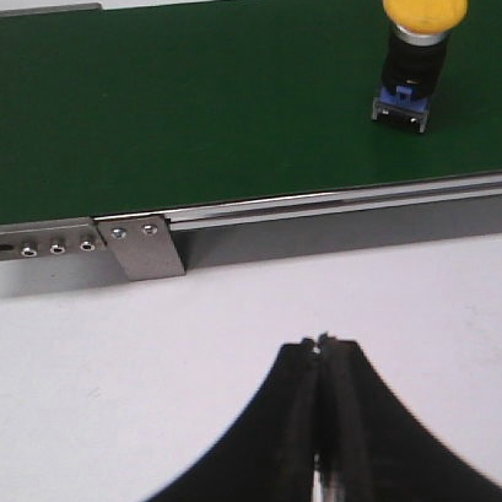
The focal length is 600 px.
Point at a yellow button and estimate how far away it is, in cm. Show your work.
Position in the image: (425, 4)
Endpoints: (384, 5), (467, 5)
Size in pixels = 467 − 384 = 83 px
Actual size ≈ 3.7 cm
Distance from the camera = focal length × actual size / size in pixels = 600 × 3.7 / 83 = 26.7 cm
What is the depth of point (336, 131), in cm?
33.2
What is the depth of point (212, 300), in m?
0.360
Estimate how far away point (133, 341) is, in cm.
34.7
